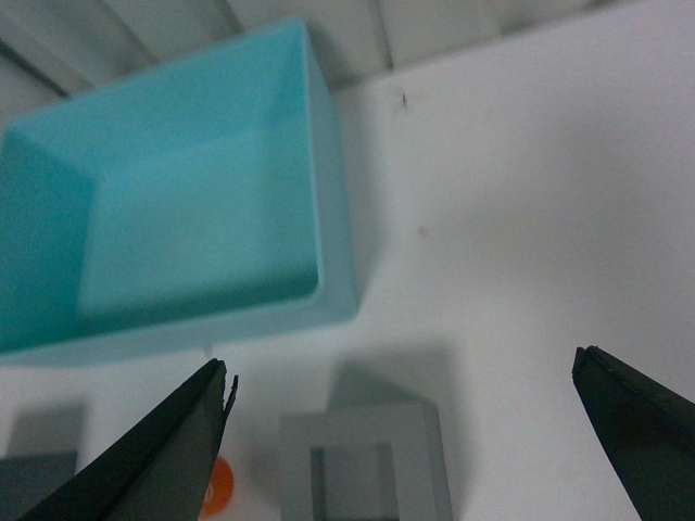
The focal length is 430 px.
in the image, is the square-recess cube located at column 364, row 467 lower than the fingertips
Yes.
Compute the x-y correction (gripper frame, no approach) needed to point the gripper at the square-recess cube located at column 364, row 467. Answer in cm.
0.1 centimetres right; 16.4 centimetres down.
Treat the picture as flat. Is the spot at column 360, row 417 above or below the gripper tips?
Below.
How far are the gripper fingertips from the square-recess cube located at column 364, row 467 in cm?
18.6 centimetres.
